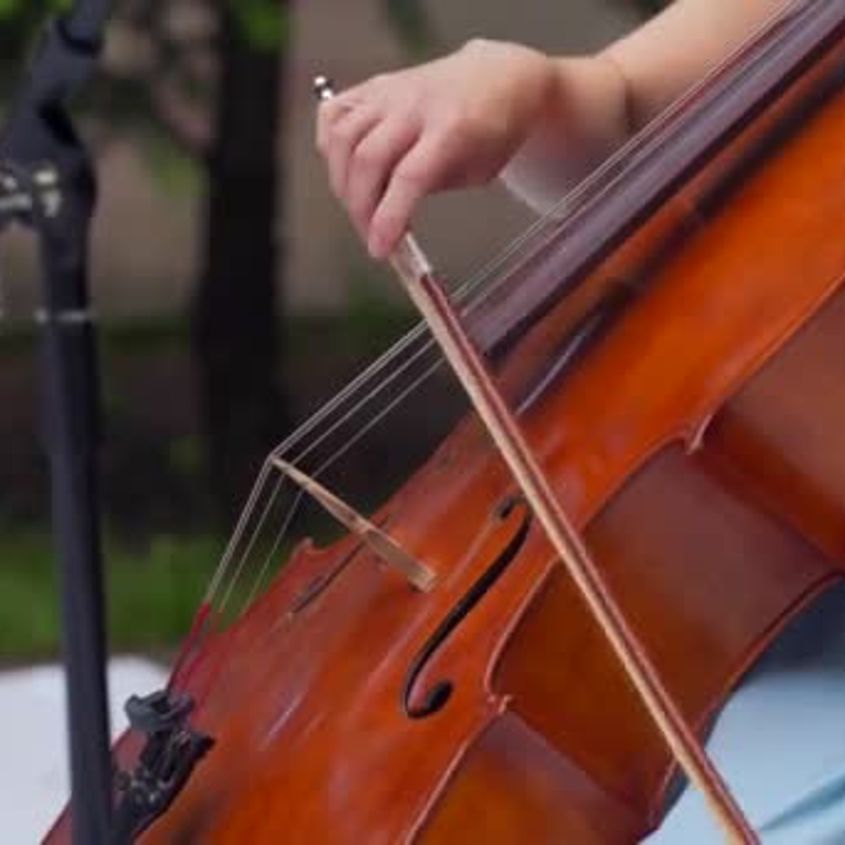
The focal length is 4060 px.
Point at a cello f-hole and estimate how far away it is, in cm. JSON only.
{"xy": [460, 616], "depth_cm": 221.4}
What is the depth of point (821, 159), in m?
2.222
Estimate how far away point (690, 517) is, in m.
2.225
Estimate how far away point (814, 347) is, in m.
2.186
